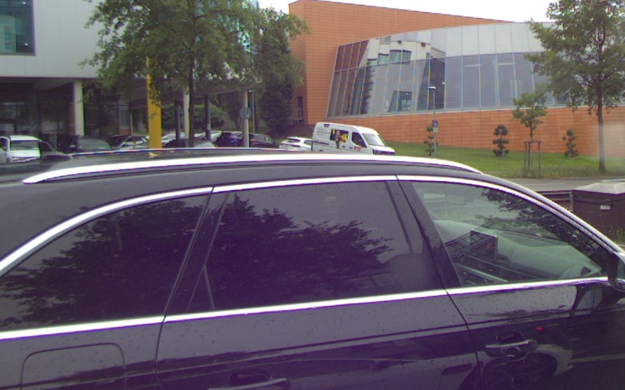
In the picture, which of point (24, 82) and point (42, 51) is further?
point (24, 82)

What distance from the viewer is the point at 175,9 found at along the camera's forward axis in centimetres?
2284

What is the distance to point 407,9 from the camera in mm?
69162

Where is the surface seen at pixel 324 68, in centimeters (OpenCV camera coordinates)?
(126, -1229, 6374)

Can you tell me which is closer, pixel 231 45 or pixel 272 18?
pixel 231 45

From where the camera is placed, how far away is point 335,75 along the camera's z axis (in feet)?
211

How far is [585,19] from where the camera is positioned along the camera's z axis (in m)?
33.7

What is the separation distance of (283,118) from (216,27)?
38.9 meters

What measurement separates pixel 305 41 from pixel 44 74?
3036 centimetres

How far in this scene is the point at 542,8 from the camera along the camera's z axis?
37717mm

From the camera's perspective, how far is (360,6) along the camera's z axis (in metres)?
65.8

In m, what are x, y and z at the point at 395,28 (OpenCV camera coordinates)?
(7.72, -14.68, 57.11)

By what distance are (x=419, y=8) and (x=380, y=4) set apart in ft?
18.9

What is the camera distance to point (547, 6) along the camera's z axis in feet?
123

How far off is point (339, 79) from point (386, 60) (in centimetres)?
769

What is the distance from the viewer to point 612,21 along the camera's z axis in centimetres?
3362

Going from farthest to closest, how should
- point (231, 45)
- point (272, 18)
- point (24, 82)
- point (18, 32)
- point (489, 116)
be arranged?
point (489, 116), point (24, 82), point (18, 32), point (272, 18), point (231, 45)

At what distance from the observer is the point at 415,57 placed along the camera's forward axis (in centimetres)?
5567

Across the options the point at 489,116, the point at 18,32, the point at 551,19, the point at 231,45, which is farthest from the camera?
the point at 489,116

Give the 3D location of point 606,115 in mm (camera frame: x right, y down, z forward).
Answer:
(24945, -6397, 51692)

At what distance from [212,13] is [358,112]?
1437 inches

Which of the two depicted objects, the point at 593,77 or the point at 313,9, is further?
the point at 313,9

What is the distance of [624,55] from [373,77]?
40.4 m
